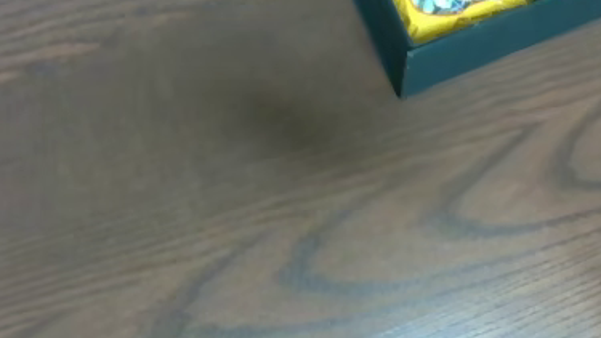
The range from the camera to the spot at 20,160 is 16 inches.
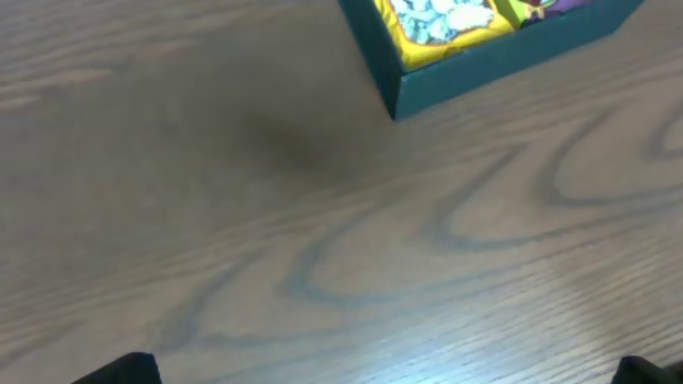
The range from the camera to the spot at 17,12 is 17 inches.
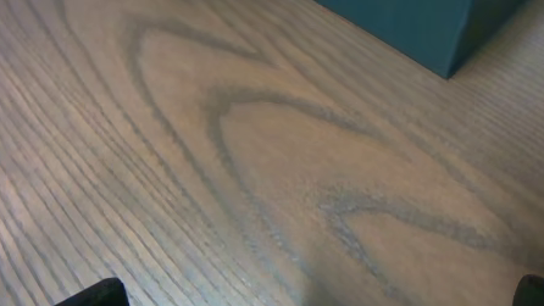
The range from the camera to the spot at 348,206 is 8 inches.
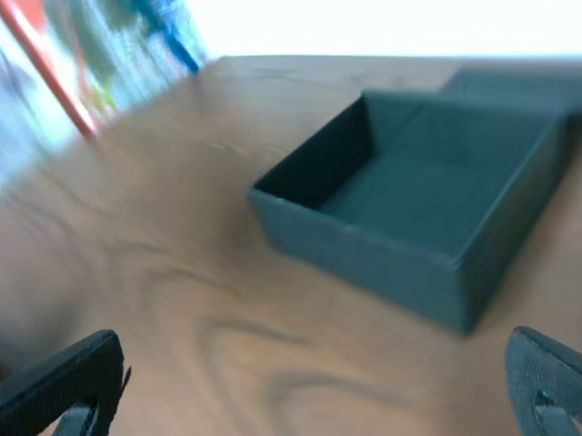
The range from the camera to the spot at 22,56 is 32 inches.
